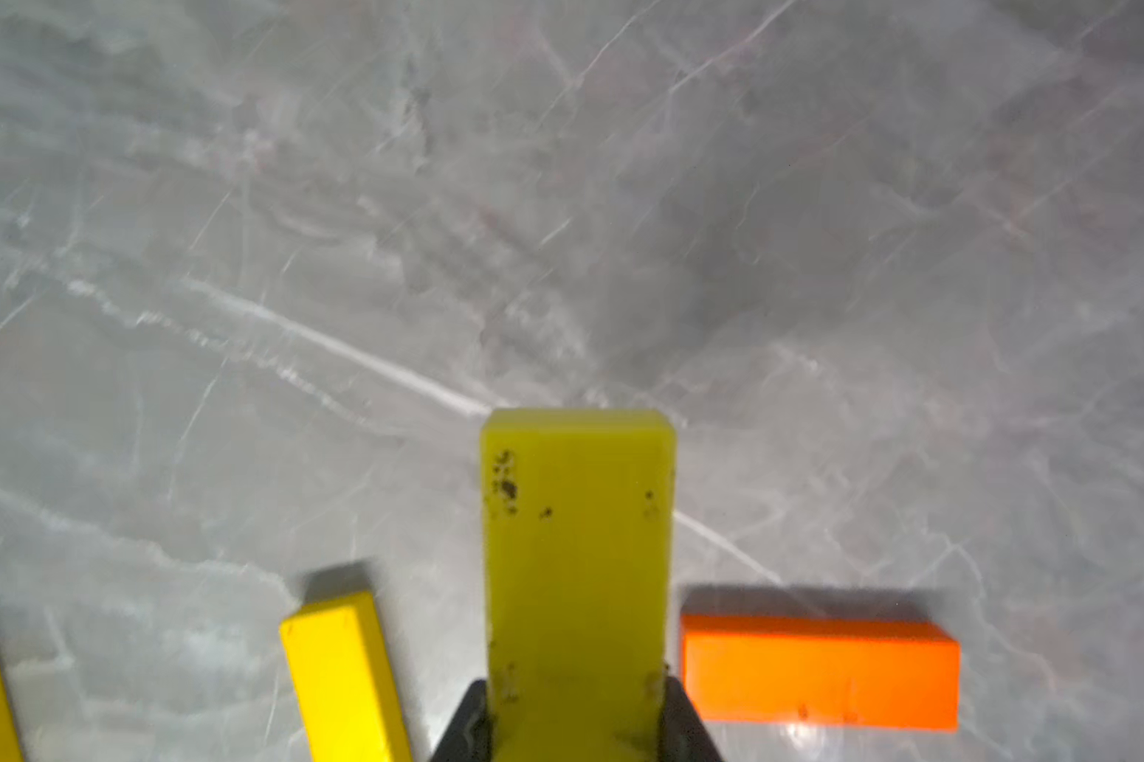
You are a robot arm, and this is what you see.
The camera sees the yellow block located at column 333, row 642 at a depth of 18 cm.
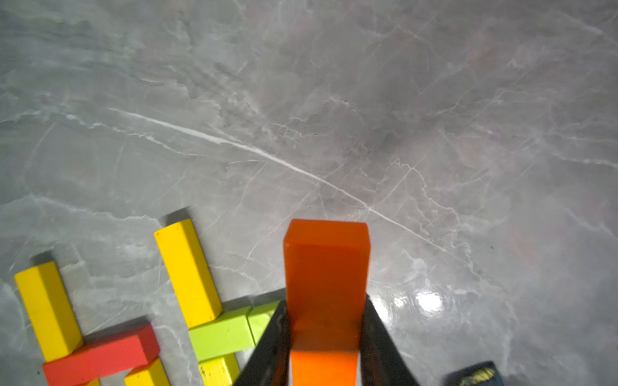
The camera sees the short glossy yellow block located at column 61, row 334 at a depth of 22 cm.
